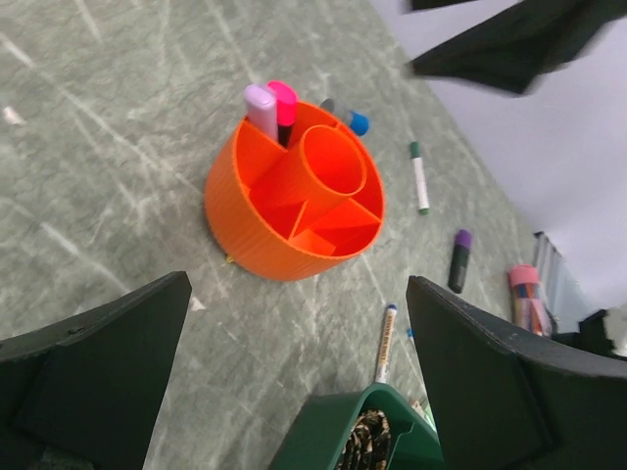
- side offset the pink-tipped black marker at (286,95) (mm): 16 left
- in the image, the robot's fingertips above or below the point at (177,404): above
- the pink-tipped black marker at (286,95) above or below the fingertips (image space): above
